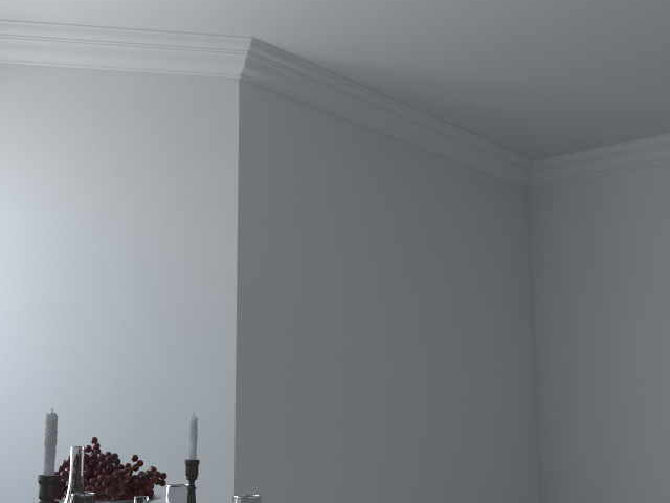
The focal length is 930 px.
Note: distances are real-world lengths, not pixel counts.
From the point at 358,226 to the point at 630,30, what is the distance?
1.94 meters

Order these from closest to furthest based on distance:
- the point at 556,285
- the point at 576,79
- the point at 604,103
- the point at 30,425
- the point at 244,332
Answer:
the point at 30,425, the point at 244,332, the point at 576,79, the point at 604,103, the point at 556,285

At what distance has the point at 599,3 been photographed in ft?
15.8

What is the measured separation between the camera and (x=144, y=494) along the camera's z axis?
2725 millimetres

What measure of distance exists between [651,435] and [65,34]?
16.2ft

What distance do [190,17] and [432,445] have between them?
3.25m

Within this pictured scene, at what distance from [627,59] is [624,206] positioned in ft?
6.42

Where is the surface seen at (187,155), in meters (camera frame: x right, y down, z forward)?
(-0.81, -0.53, 5.06)

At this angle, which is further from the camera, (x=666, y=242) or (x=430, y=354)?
(x=666, y=242)

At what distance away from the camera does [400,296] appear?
6.21m

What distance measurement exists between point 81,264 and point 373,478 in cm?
225

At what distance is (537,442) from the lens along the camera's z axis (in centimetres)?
745

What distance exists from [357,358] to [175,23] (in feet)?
7.50

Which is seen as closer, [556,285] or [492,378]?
[492,378]

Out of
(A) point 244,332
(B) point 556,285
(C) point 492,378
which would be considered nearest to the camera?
(A) point 244,332

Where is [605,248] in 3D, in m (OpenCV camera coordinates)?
(2.07, -0.02, 7.34)

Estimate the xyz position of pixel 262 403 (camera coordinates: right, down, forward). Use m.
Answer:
(-0.40, 0.83, 5.05)

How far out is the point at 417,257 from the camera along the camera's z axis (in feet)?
21.1

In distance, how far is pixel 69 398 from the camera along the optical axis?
4688mm

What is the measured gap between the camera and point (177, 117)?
509 centimetres

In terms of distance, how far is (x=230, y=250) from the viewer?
5.03 metres

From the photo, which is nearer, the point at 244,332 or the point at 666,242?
the point at 244,332

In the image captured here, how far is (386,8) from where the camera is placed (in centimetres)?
481
